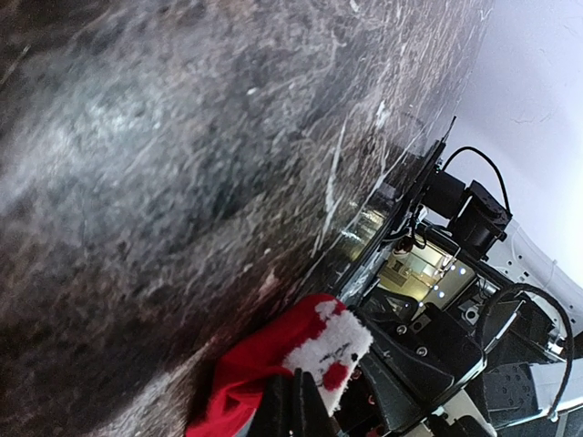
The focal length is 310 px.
Measured from the camera, the point at column 166, row 22 is 1.2 inches away.
Of the point at column 371, row 196 and the point at column 131, row 262, nearest the camera position is the point at column 131, row 262.
Measured from the camera, the closer of the point at column 457, row 228 and the point at column 134, row 341 is the point at column 134, row 341.
The point at column 352, row 320 has a depth from the camera of 5.0 inches.
The range from the camera to the point at column 209, row 254 is 2.6 inches.
Going straight from the point at column 209, row 254 to the point at column 371, row 196 covers 5.3 inches.
